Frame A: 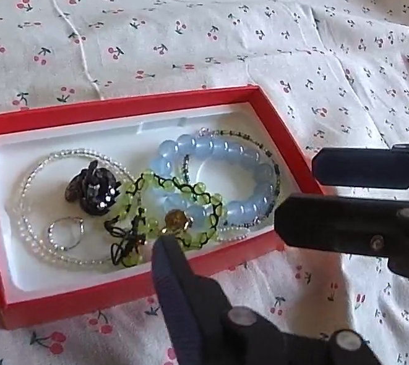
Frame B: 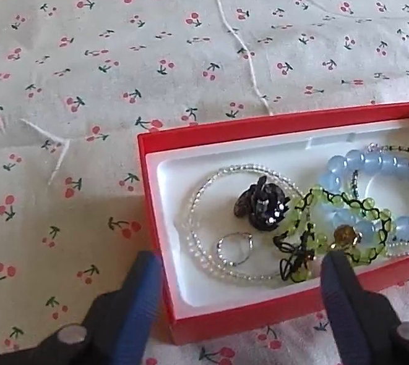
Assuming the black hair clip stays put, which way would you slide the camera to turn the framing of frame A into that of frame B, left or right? left
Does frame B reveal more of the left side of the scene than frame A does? yes
